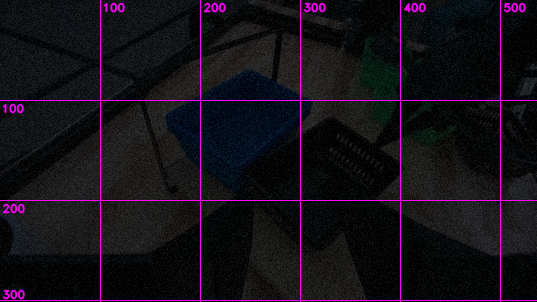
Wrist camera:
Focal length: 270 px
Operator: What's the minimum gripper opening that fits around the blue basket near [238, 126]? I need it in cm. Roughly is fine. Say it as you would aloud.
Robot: sixteen centimetres
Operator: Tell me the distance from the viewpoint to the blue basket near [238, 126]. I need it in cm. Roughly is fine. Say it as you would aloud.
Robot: thirty-nine centimetres
